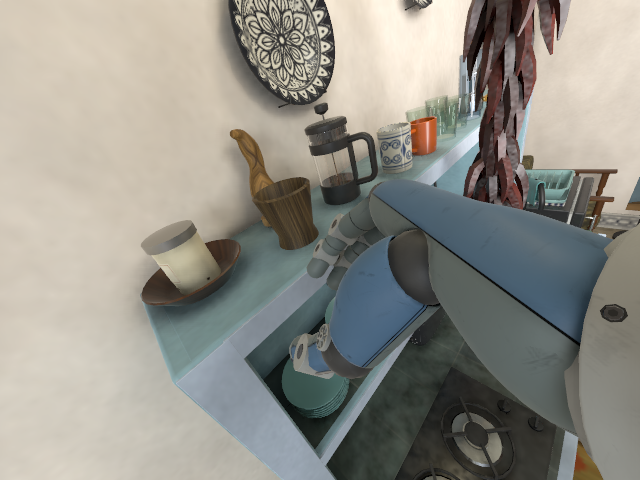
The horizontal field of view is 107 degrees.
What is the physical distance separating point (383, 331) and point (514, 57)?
573mm

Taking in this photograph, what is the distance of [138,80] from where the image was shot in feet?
1.268

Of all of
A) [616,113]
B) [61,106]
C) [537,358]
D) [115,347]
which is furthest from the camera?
[616,113]

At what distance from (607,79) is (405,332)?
3.143 m

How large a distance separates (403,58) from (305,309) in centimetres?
94.9

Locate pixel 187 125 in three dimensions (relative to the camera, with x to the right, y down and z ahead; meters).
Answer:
(-0.251, -0.217, 0.446)

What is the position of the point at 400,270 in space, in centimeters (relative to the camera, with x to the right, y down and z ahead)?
(3.7, 1.4, 10.9)

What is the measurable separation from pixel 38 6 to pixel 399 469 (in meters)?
1.275

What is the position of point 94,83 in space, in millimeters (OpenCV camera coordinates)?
(-340, -236, 354)

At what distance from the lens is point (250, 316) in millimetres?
314

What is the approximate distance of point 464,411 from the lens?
2.661 ft

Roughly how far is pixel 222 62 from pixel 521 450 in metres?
1.278

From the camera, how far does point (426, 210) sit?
0.117m

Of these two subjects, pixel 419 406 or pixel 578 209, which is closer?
pixel 419 406

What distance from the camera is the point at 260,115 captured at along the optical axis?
0.537 meters

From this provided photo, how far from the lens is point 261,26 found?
491mm

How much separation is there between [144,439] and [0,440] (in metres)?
0.223

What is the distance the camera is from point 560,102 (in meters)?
2.108

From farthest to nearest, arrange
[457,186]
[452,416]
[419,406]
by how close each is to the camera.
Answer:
[457,186] > [419,406] > [452,416]

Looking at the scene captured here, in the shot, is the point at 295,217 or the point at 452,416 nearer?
the point at 295,217

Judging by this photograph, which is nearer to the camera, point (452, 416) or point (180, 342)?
point (180, 342)

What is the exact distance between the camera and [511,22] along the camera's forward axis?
413 mm

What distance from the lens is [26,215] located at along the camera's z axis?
33.6 cm
